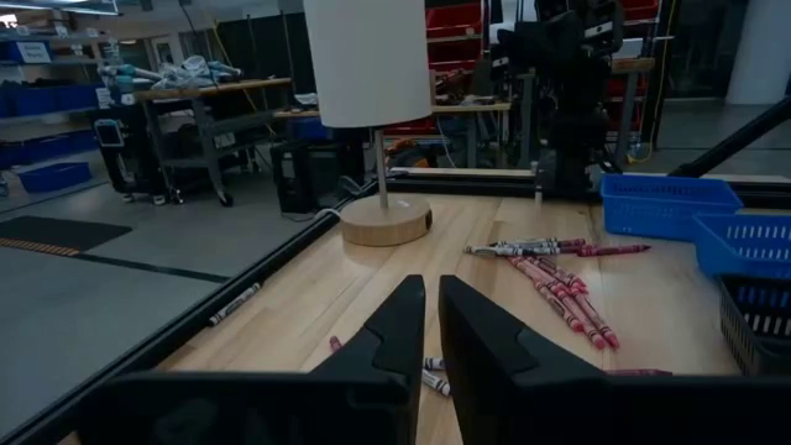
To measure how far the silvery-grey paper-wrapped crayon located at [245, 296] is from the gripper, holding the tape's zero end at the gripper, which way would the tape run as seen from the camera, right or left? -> left
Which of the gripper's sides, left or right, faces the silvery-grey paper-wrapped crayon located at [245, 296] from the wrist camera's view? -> left
